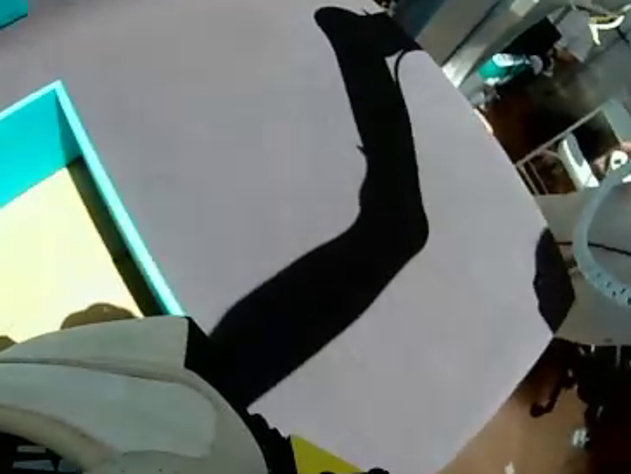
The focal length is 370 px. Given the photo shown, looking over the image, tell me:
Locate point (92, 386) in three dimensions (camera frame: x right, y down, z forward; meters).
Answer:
(-0.048, 0.031, 0.063)

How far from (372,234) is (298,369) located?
0.645 ft

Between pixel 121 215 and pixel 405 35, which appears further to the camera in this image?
pixel 405 35

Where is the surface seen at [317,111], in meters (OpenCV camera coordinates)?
(0.007, -0.184, 0.514)

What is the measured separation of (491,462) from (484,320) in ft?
4.102

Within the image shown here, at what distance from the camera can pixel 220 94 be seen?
0.474m

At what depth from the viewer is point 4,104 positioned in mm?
368

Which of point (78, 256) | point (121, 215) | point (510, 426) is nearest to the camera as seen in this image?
point (121, 215)

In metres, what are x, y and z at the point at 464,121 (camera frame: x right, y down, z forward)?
(0.282, -0.222, 0.627)

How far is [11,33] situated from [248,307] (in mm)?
648

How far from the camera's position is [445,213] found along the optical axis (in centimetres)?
53.1

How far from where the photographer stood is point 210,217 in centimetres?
41.0

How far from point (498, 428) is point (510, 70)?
150.1 centimetres

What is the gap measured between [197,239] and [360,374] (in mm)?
246

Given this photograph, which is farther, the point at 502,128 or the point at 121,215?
the point at 502,128

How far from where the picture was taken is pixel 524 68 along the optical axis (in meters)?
1.332

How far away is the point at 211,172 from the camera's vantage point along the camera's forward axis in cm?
43.0

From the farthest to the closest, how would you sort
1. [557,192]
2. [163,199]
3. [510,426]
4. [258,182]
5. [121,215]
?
1. [557,192]
2. [510,426]
3. [258,182]
4. [163,199]
5. [121,215]

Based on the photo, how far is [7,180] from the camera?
302 millimetres

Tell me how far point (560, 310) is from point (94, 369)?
735 millimetres

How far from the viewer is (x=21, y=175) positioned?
0.316 m

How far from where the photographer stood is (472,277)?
1.680ft

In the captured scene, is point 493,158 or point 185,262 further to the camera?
point 493,158
